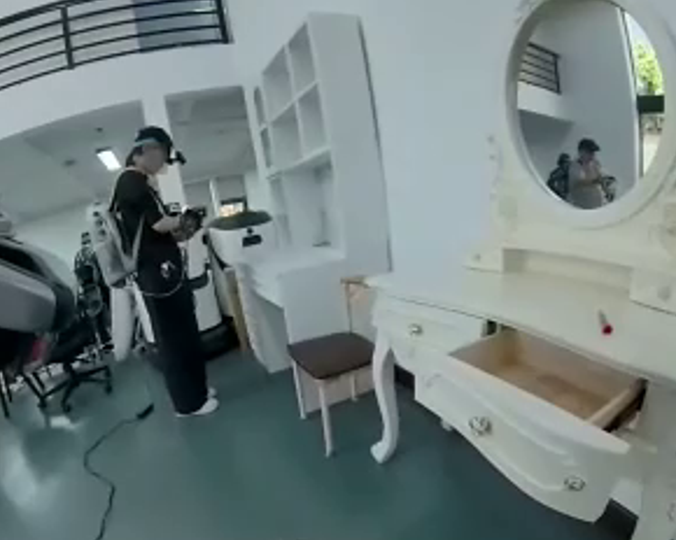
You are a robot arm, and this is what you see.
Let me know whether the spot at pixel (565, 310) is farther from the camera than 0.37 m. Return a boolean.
True
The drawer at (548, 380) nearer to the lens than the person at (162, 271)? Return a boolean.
True
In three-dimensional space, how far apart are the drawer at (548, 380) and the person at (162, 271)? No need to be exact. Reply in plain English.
1.6 m
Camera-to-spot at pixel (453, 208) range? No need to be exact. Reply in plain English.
About 1.4 m from the camera.
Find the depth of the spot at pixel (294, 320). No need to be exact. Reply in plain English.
The depth is 1.7 m.
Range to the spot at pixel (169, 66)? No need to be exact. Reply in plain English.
That's 3.0 m.
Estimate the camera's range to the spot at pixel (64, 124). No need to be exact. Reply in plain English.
3.0 m, roughly.
